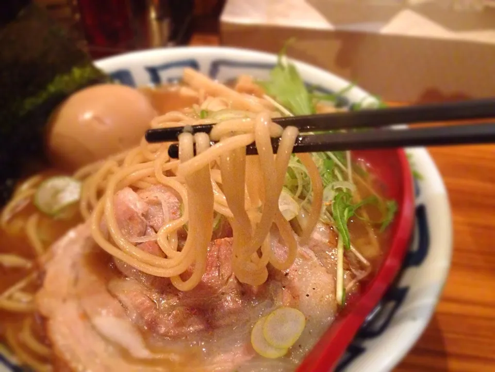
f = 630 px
Prompt: I need the length of the soft-boiled egg half. Reply in plain English.
Response: Around 0.050 m long.

Prompt: the depth at the soft-boiled egg half? Reply in plain English.
Response: Roughly 0.278 m.

